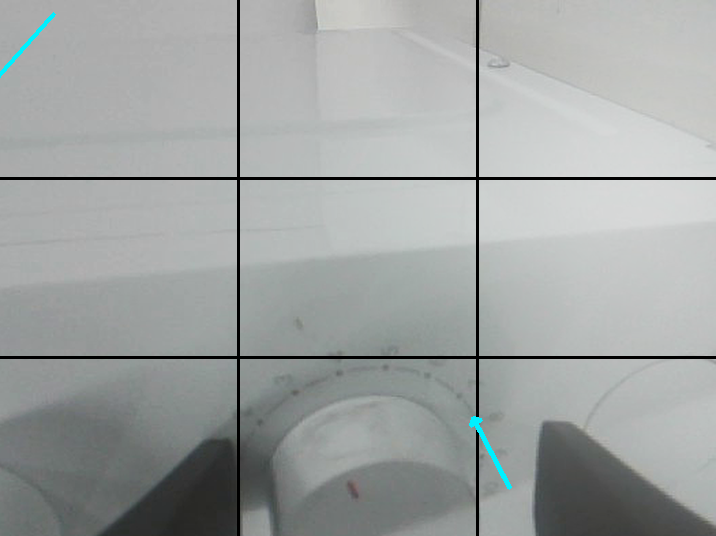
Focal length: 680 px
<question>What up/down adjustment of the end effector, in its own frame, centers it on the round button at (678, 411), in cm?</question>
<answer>up by 0.2</answer>
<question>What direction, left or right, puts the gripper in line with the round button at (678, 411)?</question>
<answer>right</answer>
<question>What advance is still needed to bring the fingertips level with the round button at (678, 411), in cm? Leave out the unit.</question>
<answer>2.0</answer>
